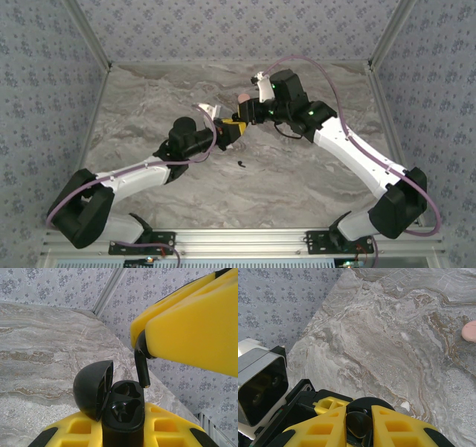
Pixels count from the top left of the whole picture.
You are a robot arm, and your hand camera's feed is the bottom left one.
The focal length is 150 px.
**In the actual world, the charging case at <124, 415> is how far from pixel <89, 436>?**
About 0.9 inches apart.

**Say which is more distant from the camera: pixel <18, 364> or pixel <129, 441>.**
Pixel <18, 364>, by depth.

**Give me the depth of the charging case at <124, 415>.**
I'd say 2.9 inches.

